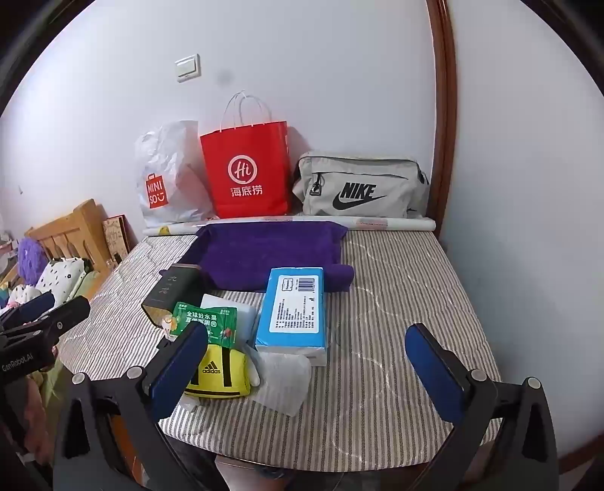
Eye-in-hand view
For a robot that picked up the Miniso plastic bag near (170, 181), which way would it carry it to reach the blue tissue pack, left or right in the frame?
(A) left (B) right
B

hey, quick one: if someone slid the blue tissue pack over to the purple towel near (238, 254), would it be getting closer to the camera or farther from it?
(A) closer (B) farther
B

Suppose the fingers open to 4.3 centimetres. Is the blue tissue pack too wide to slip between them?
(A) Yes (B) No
A

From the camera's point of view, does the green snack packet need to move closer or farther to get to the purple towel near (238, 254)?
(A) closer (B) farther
B

